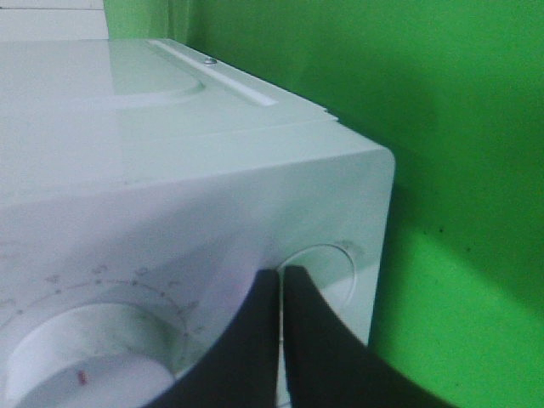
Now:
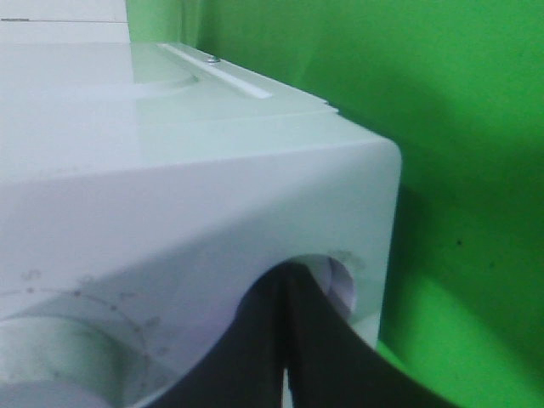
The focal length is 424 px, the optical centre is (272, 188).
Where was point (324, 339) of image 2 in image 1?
on the gripper
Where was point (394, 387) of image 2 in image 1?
on the gripper
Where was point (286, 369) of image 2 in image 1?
on the gripper
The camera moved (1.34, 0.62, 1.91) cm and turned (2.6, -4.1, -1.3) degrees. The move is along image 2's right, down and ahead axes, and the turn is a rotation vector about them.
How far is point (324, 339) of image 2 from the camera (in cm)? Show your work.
Match in image 1: it moves with the camera, so can't triangulate
Estimated depth ≈ 8.0 cm
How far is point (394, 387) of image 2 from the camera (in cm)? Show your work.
Match in image 1: it moves with the camera, so can't triangulate
Estimated depth ≈ 6.6 cm
